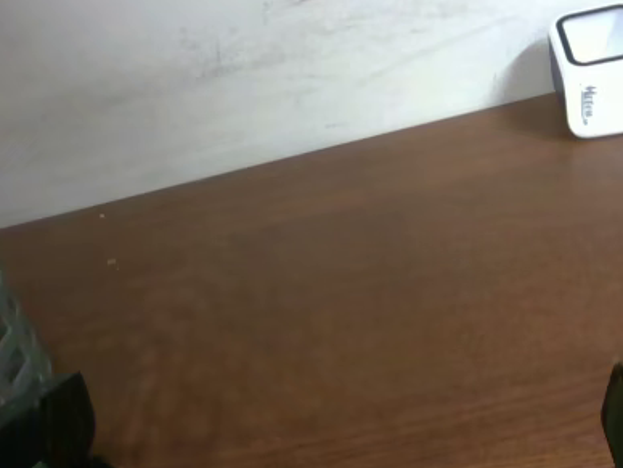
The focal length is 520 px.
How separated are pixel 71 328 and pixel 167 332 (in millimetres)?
102

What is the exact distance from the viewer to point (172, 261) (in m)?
0.509

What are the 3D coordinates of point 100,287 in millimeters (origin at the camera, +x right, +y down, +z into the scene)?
(-197, 49, 508)

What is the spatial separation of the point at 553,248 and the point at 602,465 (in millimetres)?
166

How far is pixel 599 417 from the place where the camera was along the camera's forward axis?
0.251 metres

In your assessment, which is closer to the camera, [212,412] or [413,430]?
[413,430]

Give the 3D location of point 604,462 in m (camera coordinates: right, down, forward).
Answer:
(0.135, 0.105, 0.233)

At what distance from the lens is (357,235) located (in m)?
0.452

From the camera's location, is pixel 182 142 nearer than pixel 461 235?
No

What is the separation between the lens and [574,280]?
0.330m

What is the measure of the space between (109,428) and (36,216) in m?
0.455

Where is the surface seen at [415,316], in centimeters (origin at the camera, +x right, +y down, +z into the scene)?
(7.0, 5.5, 35.0)

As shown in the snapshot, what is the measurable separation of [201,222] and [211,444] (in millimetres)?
287

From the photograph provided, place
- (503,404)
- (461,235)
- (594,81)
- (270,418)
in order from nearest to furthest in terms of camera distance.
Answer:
(503,404), (270,418), (461,235), (594,81)

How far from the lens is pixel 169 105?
0.615 metres

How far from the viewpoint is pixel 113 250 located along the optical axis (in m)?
0.565

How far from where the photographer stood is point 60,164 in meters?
0.667

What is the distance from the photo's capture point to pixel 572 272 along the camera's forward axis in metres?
0.337

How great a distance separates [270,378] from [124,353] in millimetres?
134

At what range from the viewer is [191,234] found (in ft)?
1.788

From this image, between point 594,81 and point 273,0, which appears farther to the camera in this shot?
point 273,0

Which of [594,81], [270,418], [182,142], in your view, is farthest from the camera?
[182,142]

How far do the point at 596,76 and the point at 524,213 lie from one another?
153 millimetres
